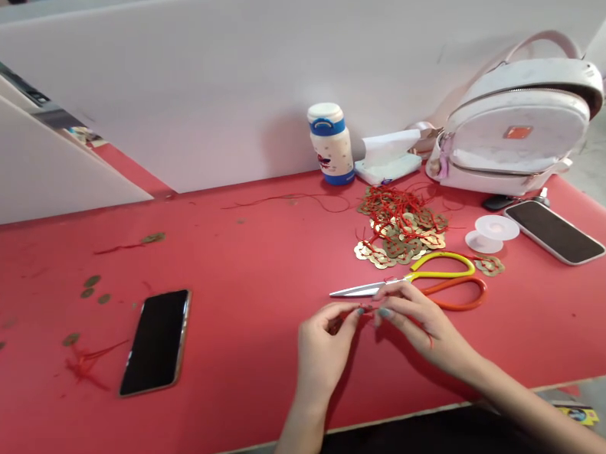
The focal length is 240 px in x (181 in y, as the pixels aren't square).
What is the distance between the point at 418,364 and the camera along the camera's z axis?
0.314m

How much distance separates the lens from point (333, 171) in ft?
1.628

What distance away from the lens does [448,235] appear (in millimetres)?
406

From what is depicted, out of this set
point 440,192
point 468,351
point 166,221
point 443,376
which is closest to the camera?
point 468,351

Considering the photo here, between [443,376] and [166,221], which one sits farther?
[166,221]

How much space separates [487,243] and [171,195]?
2.378 feet

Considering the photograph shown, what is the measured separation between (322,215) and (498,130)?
0.359 metres

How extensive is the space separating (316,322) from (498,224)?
324 mm

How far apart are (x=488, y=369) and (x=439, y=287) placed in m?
0.135

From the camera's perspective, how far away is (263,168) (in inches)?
24.27

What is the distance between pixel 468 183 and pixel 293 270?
1.284ft

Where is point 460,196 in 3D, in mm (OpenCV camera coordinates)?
(320, -81, 442)

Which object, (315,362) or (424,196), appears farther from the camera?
(424,196)

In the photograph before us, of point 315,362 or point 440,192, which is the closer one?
point 315,362

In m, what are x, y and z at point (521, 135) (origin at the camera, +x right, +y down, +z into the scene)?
(0.323, -0.179, 0.296)

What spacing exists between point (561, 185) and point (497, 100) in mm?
312

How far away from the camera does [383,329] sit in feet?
1.154

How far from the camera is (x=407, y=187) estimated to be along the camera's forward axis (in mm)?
499

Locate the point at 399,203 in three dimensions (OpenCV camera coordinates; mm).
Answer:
(189, -60, 446)

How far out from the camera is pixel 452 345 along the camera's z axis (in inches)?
9.83

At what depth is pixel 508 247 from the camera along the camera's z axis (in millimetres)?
366

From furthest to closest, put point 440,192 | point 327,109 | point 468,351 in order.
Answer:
point 440,192 > point 327,109 > point 468,351

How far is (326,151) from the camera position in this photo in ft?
1.468
